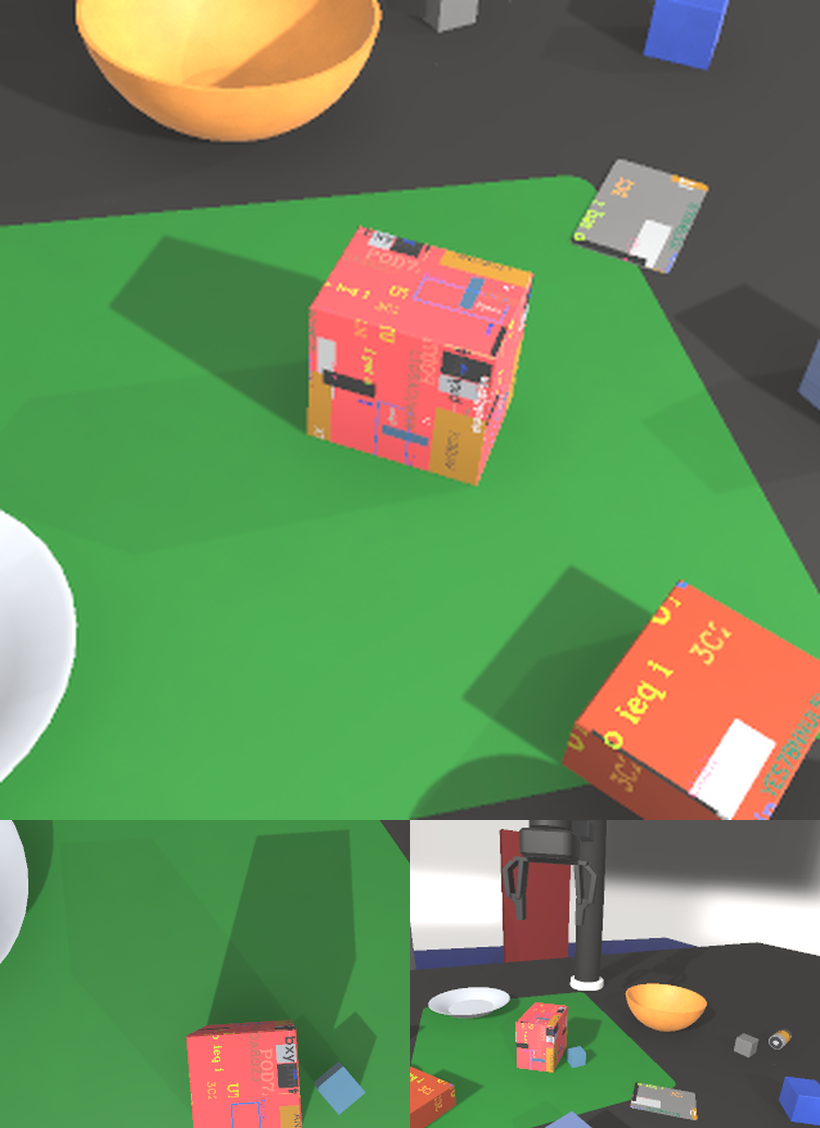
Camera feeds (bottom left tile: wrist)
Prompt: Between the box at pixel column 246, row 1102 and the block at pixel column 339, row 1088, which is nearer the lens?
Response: box

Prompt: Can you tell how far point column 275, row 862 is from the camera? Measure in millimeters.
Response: 332

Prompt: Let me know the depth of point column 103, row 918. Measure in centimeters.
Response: 34.6

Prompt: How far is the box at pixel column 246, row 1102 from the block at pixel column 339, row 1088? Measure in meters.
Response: 0.078

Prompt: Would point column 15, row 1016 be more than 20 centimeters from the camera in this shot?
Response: yes

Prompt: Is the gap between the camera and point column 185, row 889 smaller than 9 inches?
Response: no

